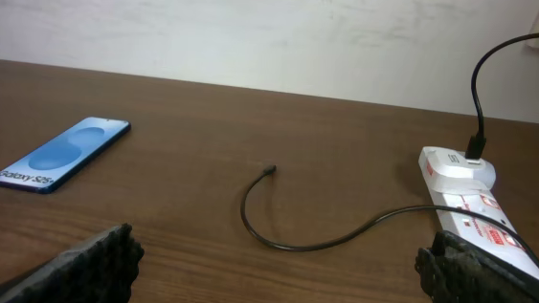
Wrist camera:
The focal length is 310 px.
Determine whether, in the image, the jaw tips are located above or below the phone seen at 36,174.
In the image, the jaw tips are below the phone seen at 36,174.

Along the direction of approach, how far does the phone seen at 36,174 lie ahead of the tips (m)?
0.224m from the fingertips.

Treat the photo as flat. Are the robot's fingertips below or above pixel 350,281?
The robot's fingertips appear above pixel 350,281 in the photo.

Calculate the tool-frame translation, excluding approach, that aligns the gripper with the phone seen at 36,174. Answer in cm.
Move 28.4cm left and 12.0cm down.

